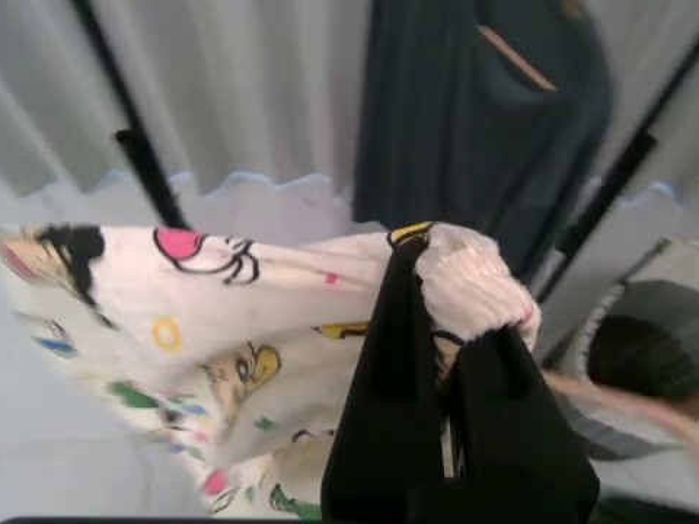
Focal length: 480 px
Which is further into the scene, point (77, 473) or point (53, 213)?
Point (53, 213)
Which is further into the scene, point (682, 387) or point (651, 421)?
Point (682, 387)
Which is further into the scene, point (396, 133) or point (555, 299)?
Point (555, 299)
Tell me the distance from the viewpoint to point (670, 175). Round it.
151 cm
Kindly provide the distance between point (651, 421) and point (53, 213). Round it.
159 cm
